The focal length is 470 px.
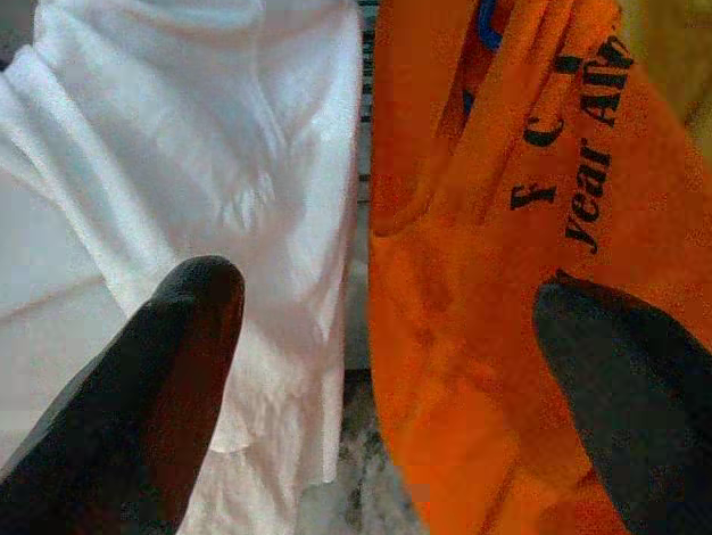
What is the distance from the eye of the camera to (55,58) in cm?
19.7

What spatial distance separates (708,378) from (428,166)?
221 millimetres

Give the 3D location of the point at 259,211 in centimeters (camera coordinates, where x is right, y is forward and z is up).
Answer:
(-5.9, 28.1, 3.4)

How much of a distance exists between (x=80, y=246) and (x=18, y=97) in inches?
2.70

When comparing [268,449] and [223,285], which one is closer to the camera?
[223,285]

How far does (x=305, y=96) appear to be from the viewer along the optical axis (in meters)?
0.289

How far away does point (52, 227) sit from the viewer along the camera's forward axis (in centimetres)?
21.5

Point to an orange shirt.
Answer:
(505,278)

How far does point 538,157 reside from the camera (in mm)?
214

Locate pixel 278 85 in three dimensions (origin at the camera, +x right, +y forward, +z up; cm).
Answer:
(-4.7, 27.7, 10.9)

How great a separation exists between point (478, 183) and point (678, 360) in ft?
0.557

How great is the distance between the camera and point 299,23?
0.904ft

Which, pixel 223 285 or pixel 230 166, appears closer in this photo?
pixel 223 285

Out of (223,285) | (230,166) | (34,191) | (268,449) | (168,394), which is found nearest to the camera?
(168,394)

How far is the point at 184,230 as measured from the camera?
9.54 inches

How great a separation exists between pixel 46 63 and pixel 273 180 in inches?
4.93

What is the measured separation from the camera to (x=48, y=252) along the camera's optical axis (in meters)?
0.217

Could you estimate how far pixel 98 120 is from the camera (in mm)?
207
